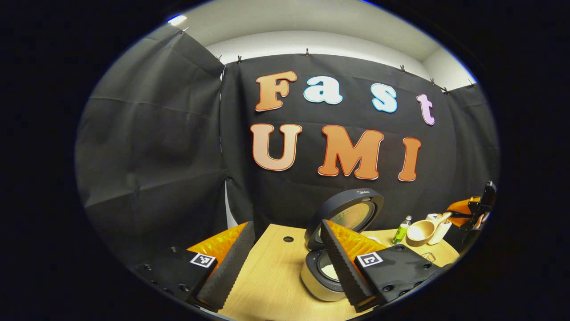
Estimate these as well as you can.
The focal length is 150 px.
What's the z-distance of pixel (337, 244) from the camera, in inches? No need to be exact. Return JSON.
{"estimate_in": 4}
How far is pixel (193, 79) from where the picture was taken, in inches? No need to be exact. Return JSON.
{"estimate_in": 23}
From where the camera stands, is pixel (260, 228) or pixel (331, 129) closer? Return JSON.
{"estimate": "pixel (331, 129)"}
